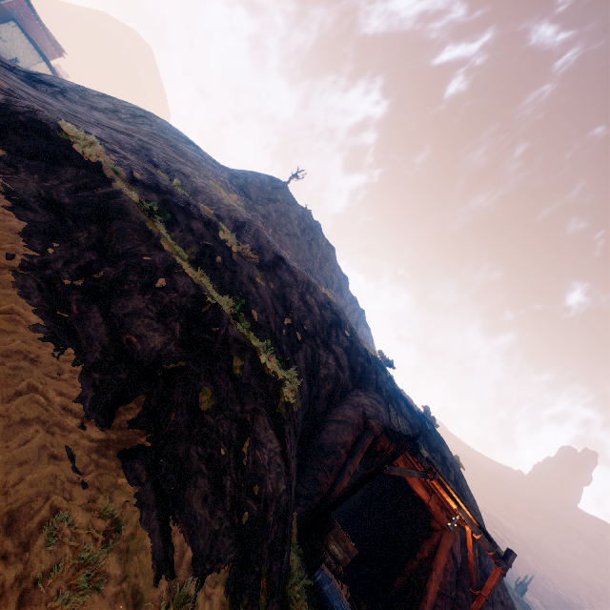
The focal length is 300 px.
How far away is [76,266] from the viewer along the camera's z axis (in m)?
5.59

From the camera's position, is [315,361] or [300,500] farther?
[315,361]

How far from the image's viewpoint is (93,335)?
4.78 meters

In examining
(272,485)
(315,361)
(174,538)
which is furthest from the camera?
(315,361)

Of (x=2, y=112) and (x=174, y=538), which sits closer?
(x=174, y=538)

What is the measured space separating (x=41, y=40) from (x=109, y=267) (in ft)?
314

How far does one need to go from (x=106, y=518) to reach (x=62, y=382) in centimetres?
173

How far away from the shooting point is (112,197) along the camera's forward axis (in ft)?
24.9

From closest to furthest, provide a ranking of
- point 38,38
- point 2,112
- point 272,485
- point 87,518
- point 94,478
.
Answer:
point 87,518, point 94,478, point 272,485, point 2,112, point 38,38

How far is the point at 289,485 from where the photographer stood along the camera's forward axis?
5.62m

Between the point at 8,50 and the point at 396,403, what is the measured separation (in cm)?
9027

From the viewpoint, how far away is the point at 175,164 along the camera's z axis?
18.2m

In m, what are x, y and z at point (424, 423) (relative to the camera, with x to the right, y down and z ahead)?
(6.26, 6.21, 15.96)

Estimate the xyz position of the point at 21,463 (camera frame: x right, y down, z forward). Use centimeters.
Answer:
(-248, 139, 267)

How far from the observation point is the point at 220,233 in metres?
12.6

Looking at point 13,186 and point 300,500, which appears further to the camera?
point 300,500

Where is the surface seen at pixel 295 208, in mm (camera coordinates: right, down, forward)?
(-1212, -12945, 40812)

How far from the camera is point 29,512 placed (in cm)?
245

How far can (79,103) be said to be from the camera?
23.2 metres

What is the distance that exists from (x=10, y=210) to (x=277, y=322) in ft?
25.9

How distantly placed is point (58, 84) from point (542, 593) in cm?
12051

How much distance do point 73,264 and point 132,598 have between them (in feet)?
16.9

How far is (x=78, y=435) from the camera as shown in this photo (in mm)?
3367
